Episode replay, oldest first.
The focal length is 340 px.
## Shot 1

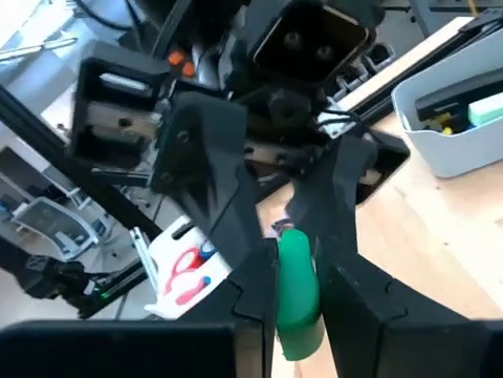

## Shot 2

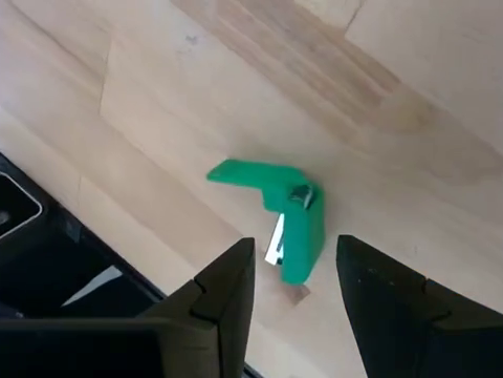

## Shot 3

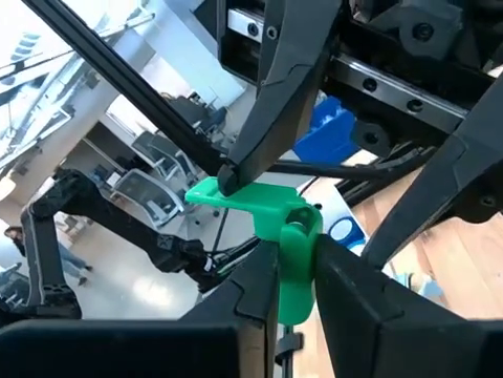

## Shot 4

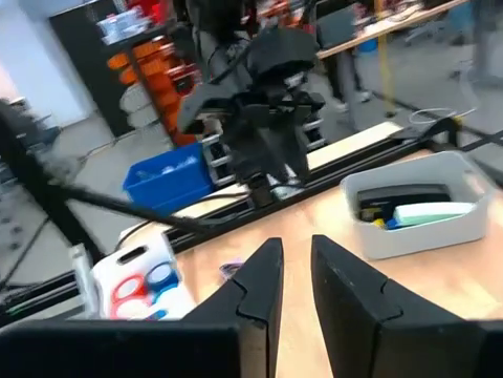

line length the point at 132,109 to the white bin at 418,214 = 2684 millimeters
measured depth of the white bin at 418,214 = 485 millimeters
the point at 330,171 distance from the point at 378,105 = 2633 millimeters
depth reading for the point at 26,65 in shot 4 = 4144 millimeters
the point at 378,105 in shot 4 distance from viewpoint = 3085 millimeters
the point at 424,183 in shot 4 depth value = 555 millimeters
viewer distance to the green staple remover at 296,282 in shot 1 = 96 millimeters
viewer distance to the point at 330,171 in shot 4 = 756 millimeters
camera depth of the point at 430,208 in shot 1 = 381 millimeters
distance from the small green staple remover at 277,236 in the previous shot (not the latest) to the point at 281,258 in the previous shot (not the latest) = 7 millimeters
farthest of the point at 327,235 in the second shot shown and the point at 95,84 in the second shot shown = the point at 95,84 in the second shot shown
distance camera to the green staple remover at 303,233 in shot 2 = 120 millimeters
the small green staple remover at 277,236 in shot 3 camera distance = 107 millimeters
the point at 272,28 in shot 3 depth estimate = 133 millimeters
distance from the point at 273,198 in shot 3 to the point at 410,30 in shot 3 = 81 millimeters
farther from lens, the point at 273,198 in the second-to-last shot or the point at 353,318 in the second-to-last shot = the point at 273,198 in the second-to-last shot
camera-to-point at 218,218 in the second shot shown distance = 166 millimeters
